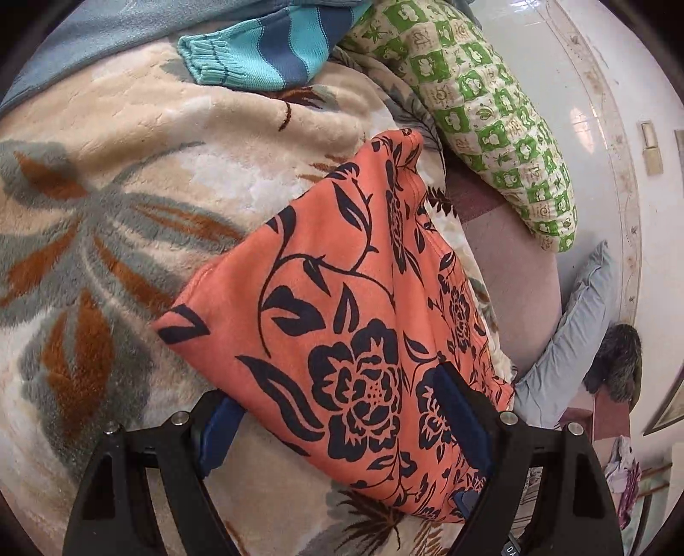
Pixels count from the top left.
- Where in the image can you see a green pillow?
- (x=483, y=107)
